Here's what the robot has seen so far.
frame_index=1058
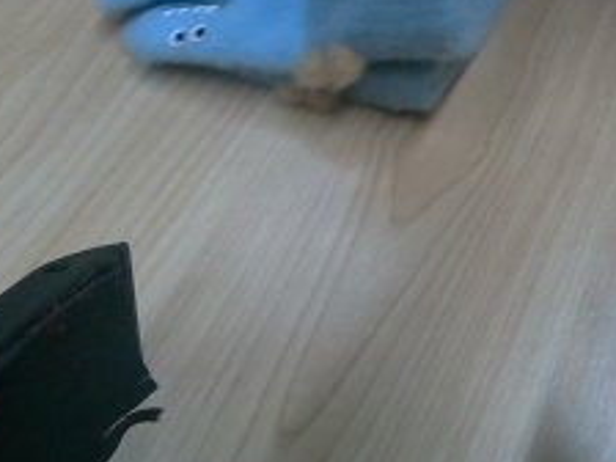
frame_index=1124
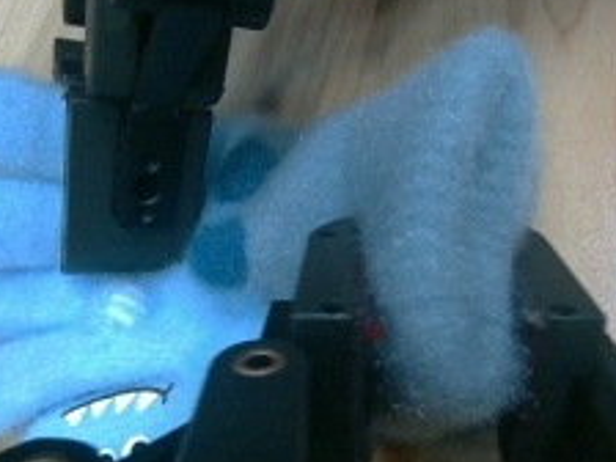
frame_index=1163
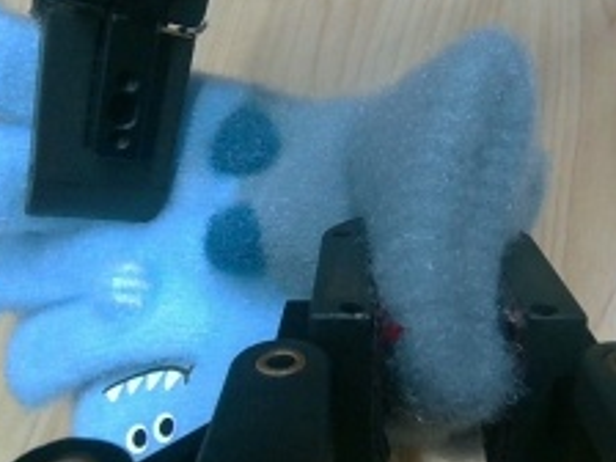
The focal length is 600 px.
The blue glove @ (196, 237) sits 105mm from the camera.
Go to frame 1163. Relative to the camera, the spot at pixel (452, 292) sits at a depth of 80mm.
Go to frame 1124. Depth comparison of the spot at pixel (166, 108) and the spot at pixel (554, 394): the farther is the spot at pixel (166, 108).
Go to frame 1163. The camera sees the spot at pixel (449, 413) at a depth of 77mm.
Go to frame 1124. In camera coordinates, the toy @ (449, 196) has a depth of 84mm.
